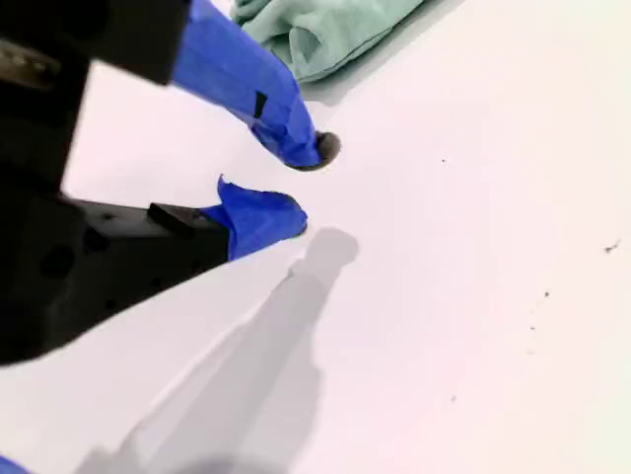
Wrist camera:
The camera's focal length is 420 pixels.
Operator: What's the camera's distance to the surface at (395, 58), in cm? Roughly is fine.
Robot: Maybe 23 cm.
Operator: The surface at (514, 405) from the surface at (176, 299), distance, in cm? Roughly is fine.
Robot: 13 cm
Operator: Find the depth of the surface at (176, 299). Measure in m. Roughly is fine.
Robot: The surface at (176, 299) sits about 0.18 m away.
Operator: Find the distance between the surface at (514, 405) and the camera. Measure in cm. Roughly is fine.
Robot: Looks like 11 cm.
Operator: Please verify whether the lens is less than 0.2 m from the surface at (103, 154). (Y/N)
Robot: N
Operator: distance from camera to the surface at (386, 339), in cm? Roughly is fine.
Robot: I'd estimate 13 cm.
